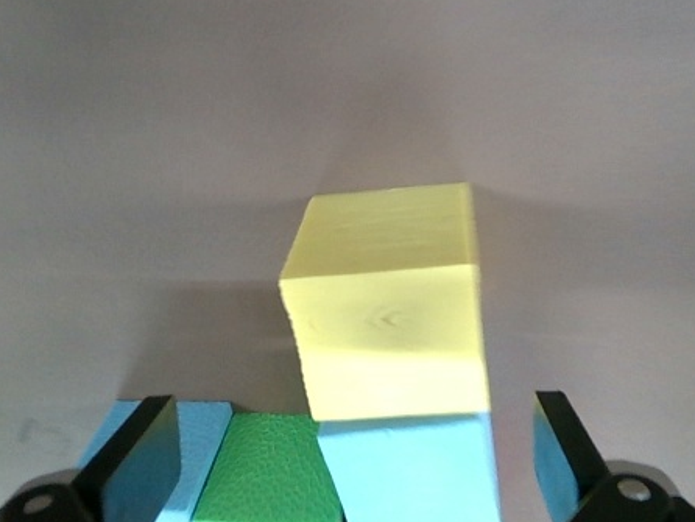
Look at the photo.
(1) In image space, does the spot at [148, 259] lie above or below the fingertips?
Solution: Above.
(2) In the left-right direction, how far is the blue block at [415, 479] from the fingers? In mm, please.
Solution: 18 millimetres right.
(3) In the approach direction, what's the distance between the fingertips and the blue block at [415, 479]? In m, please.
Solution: 0.050 metres.
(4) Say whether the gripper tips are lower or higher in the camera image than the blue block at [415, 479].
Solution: Higher.
